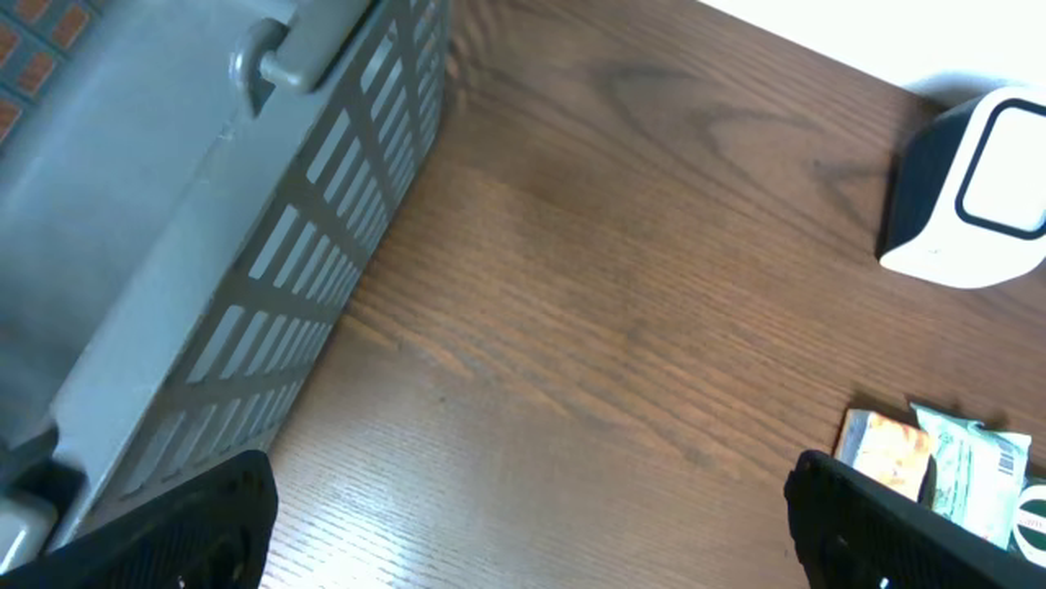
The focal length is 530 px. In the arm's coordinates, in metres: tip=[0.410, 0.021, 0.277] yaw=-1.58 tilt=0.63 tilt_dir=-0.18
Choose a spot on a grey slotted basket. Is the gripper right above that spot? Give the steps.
Grey slotted basket: pixel (223, 398)
Where the gripper would land: (476, 409)
Offset right in the image: about -0.098 m
Offset up in the image: about 0.011 m
Image right, in the arm's axes = (cos(yaw), sin(yaw)) = (cos(-1.58), sin(-1.58)) = (-0.009, -1.000)
Image up, in the arm's axes = (-sin(yaw), cos(yaw)) = (1.000, -0.009)
Move = offset right * image right + offset up * image up = -0.098 * (-0.009, -1.000) + 0.011 * (1.000, -0.009) = (0.012, 0.098) m
Goal = tip + move = (0.410, 0.021) + (0.012, 0.098) = (0.422, 0.119) m
Length of the move = sqrt(0.012^2 + 0.098^2) = 0.099 m
Lined up (within 0.02 m)? 0.099 >= 0.02, so no
